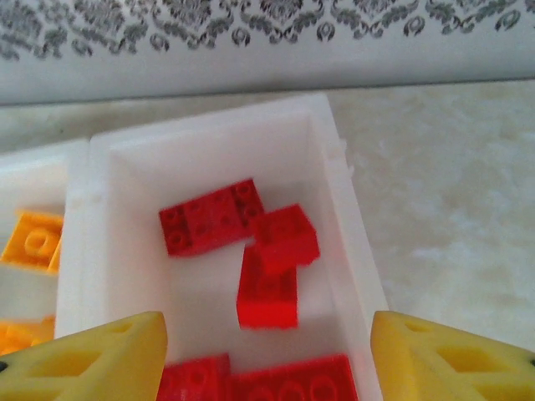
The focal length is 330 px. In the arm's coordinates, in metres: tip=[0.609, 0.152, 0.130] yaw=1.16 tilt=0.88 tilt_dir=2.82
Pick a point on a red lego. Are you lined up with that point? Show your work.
Red lego: pixel (266, 302)
Where the gripper would land if lowered vertically: (289, 339)
Error right in the picture ≈ -0.009 m
Error up in the picture ≈ 0.017 m
Picture right, in the arm's axes = (cos(yaw), sin(yaw)) = (cos(1.16), sin(1.16)) = (0.399, 0.917)
Picture up, in the arm's axes = (-sin(yaw), cos(yaw)) = (-0.917, 0.399)
Move = error right * picture right + error up * picture up = -0.009 * (0.399, 0.917) + 0.017 * (-0.917, 0.399) = (-0.019, -0.001) m
Goal = tip + move = (0.609, 0.152) + (-0.019, -0.001) = (0.590, 0.151) m
Length of the move = sqrt((-0.019)^2 + (-0.001)^2) = 0.019 m
Lined up (within 0.02 m)? 0.019 < 0.02, so yes
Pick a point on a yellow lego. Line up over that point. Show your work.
Yellow lego: pixel (34, 244)
Where the gripper would land if lowered vertically: (289, 339)
Error right in the picture ≈ -0.140 m
Error up in the picture ≈ 0.049 m
Picture right, in the arm's axes = (cos(yaw), sin(yaw)) = (cos(1.16), sin(1.16)) = (0.399, 0.917)
Picture up, in the arm's axes = (-sin(yaw), cos(yaw)) = (-0.917, 0.399)
Move = error right * picture right + error up * picture up = -0.140 * (0.399, 0.917) + 0.049 * (-0.917, 0.399) = (-0.101, -0.109) m
Goal = tip + move = (0.609, 0.152) + (-0.101, -0.109) = (0.508, 0.043) m
Length of the move = sqrt((-0.101)^2 + (-0.109)^2) = 0.149 m
Lined up to begin with (within 0.02 m)? 0.149 >= 0.02, so no
